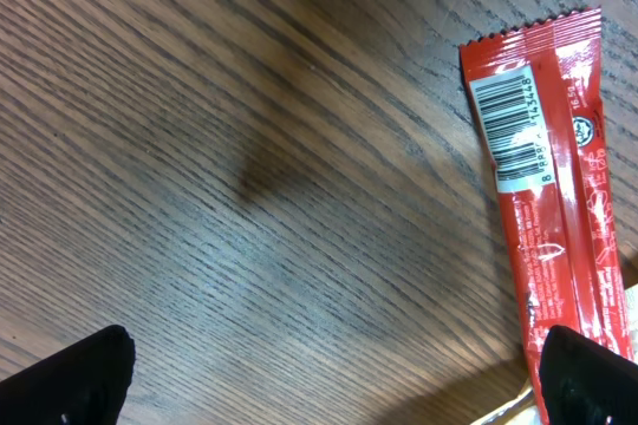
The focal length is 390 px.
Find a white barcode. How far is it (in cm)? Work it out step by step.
Location: (509, 110)
Opposite edges: (499, 74), (530, 188)
Span in the image = sqrt((530 - 499)^2 + (188 - 74)^2) = 118 px
Actual span ≈ 3.3 cm
Distance from the camera = focal length * actual span / span in the image = 390 * 3.3 / 118 = 10.9 cm
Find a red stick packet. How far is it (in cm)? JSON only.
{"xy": [531, 65], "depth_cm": 10.0}
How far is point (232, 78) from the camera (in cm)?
11.2
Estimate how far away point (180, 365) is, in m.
0.156
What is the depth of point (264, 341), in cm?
14.8
